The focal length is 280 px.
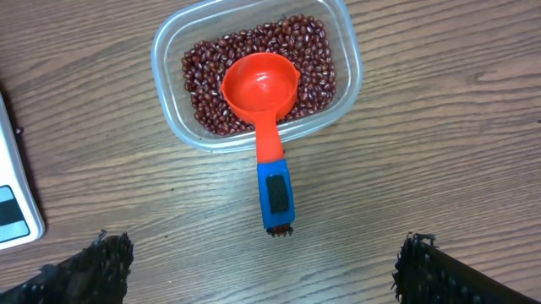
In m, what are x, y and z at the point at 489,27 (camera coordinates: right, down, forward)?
(0.228, -0.127, 0.279)

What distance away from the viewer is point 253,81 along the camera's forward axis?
25.4 cm

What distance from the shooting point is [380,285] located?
0.949 ft

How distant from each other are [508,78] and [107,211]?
1.452 ft

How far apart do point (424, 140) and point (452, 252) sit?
122 millimetres

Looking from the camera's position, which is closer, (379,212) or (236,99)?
(236,99)

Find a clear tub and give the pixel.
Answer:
(172, 127)

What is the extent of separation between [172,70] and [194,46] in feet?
0.114

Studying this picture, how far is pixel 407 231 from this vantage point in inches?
11.30

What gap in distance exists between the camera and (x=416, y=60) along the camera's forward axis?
0.924 ft

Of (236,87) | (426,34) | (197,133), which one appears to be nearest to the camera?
(197,133)

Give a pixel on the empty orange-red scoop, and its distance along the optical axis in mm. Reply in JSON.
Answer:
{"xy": [263, 89], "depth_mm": 253}

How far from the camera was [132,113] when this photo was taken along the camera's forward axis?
289mm

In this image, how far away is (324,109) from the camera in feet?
0.806

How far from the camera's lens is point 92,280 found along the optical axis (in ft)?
0.244

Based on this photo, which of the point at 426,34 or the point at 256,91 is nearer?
the point at 256,91

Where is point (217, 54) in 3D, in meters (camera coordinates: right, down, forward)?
(-0.047, -0.089, 0.253)

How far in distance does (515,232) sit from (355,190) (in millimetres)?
173

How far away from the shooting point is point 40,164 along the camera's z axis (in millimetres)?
292
